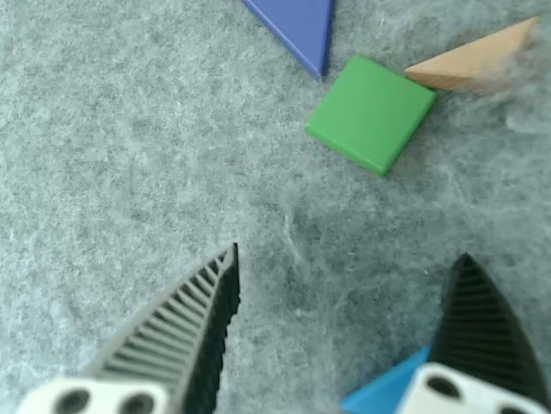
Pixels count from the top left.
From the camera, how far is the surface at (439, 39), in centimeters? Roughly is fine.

15 centimeters.

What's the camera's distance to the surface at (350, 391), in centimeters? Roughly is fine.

Somewhere near 14 centimeters.

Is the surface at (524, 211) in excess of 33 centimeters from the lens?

no

